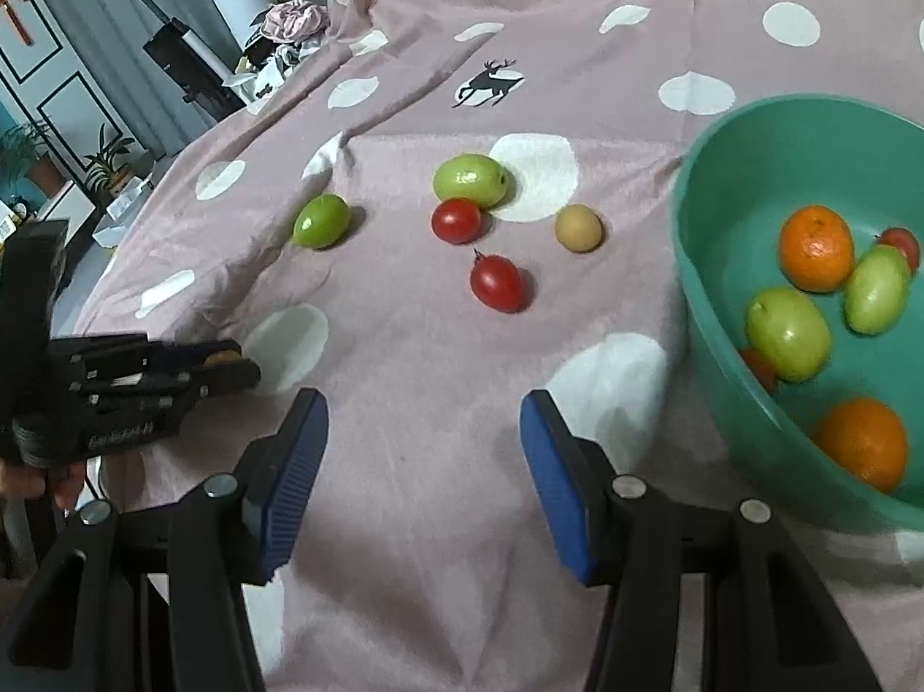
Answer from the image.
If a gripper meant to grasp the rightmost of the green fruit near 787,328 or the small yellow fruit near 576,227 in the image slipped onto the other one, which did it end up grasping?
the small yellow fruit
If this photo is mirrored horizontally, which side of the green fruit near 787,328 will the small yellow fruit near 576,227 be on, right or left?
right
Judging sizes from this photo as if everything were the same distance away, would you underestimate or overestimate the size of the green fruit near 787,328 relative to the small yellow fruit near 576,227?
overestimate
Is the claim 'the small yellow fruit near 576,227 is nearer the camera than the green fruit near 787,328' false?
yes
